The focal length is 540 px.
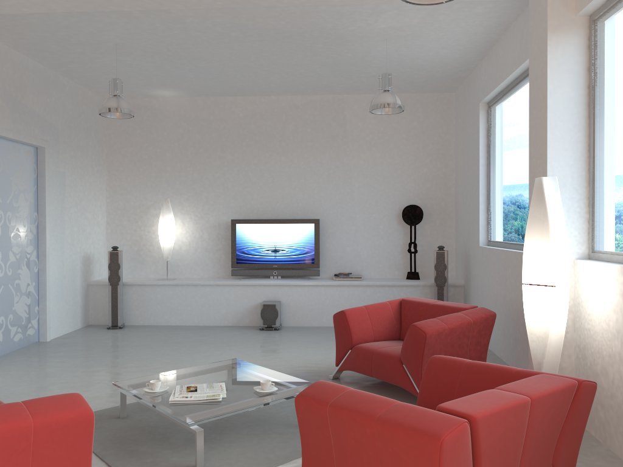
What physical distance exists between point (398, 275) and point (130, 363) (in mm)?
4263

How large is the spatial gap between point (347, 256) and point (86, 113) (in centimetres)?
445

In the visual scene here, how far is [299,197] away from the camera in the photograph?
8440 millimetres

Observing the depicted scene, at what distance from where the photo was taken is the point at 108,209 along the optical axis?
8621 mm

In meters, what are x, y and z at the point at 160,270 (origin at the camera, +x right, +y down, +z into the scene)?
(-2.41, 0.59, 8.59)

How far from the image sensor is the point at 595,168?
3935 millimetres

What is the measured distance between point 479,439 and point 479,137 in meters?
5.35

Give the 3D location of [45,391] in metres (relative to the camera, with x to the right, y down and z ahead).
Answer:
(-2.34, 1.40, 4.76)

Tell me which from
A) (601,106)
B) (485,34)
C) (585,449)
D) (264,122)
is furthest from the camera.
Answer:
(264,122)

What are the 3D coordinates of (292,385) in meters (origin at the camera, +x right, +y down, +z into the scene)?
(-0.13, 1.11, 3.92)

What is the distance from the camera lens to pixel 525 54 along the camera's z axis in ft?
16.7

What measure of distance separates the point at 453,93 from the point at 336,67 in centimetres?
231

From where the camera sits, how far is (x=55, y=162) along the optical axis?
23.3ft

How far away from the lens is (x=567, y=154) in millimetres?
4011

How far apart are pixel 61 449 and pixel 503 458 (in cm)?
188

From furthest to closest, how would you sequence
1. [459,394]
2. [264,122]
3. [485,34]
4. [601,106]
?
[264,122], [485,34], [601,106], [459,394]

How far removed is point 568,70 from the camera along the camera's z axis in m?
4.00

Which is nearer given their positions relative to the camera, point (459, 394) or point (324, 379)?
point (459, 394)

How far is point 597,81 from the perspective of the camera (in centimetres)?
393

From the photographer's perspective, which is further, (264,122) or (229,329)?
(264,122)

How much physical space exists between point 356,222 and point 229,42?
3.49m

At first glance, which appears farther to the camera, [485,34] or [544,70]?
[485,34]

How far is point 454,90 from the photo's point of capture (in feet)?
26.6
